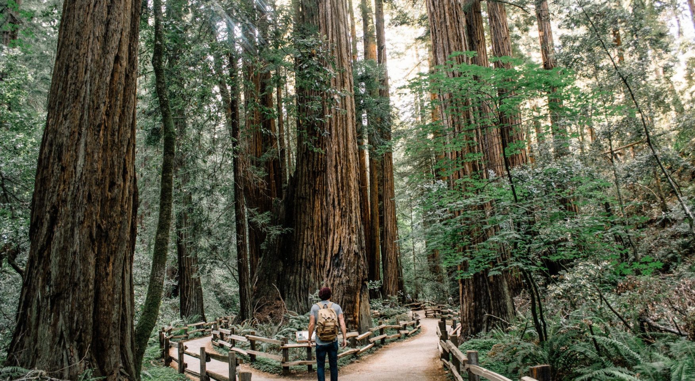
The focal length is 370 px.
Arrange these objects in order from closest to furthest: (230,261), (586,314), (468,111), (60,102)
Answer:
1. (60,102)
2. (586,314)
3. (468,111)
4. (230,261)

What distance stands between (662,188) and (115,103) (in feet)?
53.4

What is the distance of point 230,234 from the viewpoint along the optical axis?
589 inches

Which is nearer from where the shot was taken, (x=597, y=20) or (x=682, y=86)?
(x=597, y=20)

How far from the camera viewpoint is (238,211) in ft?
36.8

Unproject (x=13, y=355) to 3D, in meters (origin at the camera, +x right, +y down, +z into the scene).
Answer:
(-3.06, 1.51, 3.43)

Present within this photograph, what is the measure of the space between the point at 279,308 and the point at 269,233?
2.01 m

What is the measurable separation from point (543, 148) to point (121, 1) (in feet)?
33.8

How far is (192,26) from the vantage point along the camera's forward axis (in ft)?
23.7

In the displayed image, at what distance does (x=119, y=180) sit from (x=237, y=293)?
17688mm

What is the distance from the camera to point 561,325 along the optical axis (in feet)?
20.1

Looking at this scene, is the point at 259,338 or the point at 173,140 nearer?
the point at 173,140

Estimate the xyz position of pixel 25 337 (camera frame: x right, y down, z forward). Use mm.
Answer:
(-2977, 1361, 3459)

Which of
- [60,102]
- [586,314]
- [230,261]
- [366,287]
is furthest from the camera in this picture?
[230,261]

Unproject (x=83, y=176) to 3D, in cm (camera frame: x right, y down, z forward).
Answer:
(-260, -13, 368)

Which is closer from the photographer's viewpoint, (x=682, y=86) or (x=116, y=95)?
(x=116, y=95)

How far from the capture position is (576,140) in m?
15.5

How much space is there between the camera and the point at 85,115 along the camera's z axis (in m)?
3.80

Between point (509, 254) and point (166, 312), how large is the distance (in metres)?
15.0

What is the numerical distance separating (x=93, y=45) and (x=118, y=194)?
1.58m

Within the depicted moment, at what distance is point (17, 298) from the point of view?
7902mm

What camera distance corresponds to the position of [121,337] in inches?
154

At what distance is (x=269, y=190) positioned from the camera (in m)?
11.9
